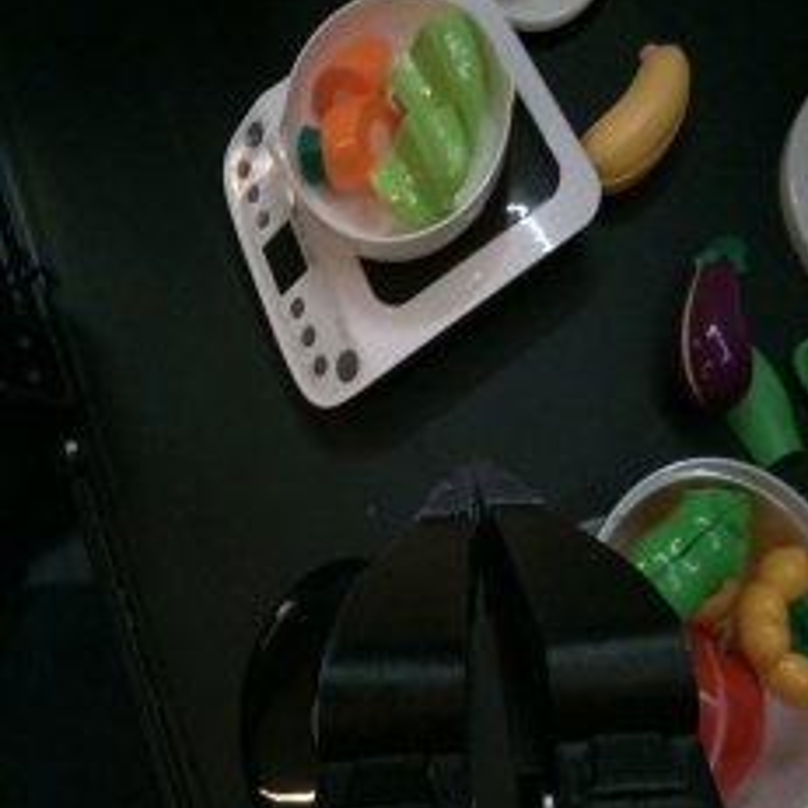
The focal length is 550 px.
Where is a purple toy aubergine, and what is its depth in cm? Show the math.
Location: (711, 330)
Opposite edges: (680, 332), (746, 332)
Size in pixels = 746 - 680 = 66 px
Actual size ≈ 3.3 cm
Distance from the camera = focal length · actual size / size in pixels = 550 · 3.3 / 66 = 27.5 cm
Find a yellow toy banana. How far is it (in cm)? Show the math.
Location: (638, 110)
Opposite edges: (618, 103), (672, 140)
Size in pixels = √((672 - 618)² + (140 - 103)²) = 65 px
Actual size ≈ 3.7 cm
Distance from the camera = focal length · actual size / size in pixels = 550 · 3.7 / 65 = 31.3 cm
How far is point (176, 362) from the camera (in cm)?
35.2
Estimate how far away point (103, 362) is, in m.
0.357
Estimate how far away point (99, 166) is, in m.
0.398
